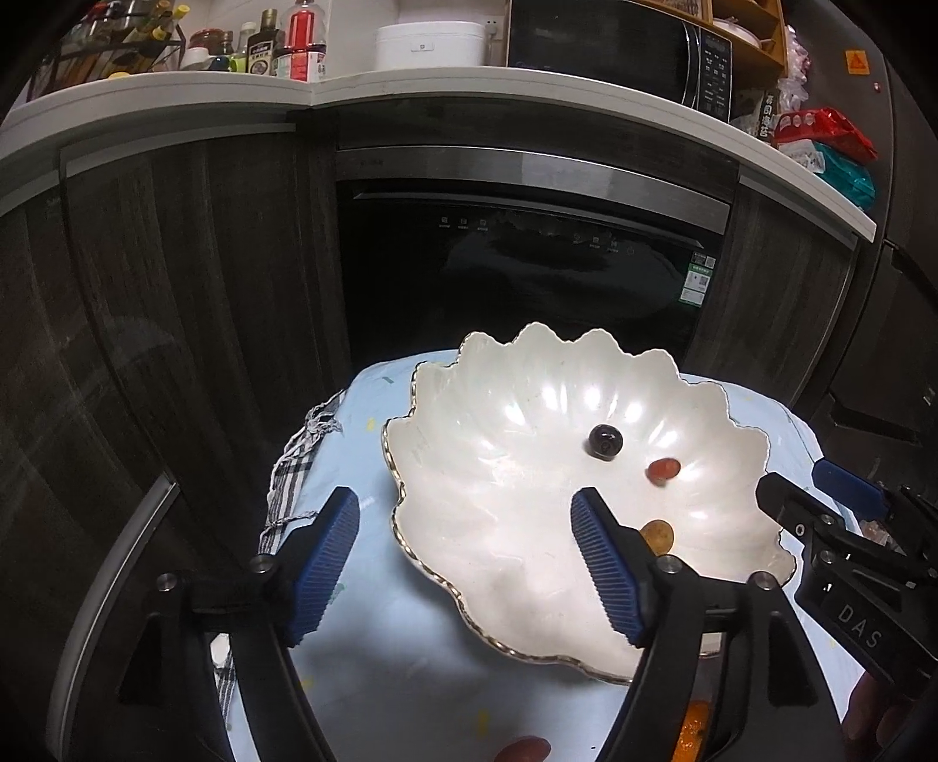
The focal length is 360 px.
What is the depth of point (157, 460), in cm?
26.7
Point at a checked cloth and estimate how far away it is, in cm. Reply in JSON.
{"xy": [292, 468], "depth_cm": 25.5}
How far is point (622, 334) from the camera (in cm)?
52.9
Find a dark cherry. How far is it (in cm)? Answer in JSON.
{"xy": [604, 441], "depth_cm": 26.3}
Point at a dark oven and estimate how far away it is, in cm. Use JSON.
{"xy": [522, 275], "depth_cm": 50.0}
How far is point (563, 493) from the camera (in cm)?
24.7
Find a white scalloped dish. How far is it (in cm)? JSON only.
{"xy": [498, 527], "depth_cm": 22.1}
